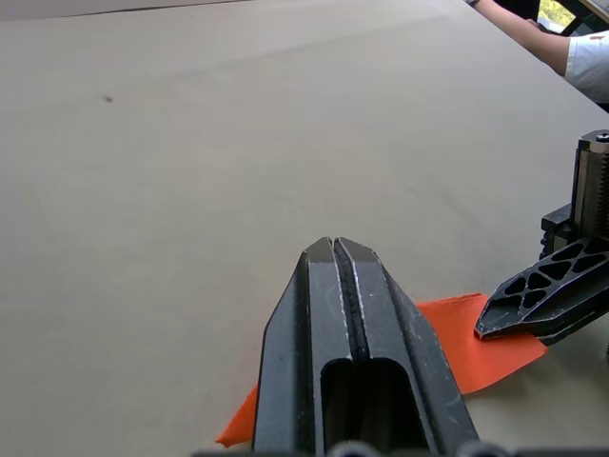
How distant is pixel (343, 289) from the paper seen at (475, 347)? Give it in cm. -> 12.3
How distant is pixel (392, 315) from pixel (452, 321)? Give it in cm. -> 12.0
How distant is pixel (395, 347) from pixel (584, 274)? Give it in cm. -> 14.9
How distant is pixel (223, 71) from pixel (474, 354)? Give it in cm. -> 20.2
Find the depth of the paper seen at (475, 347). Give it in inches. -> 6.4
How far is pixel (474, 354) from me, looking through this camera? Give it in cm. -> 16.1
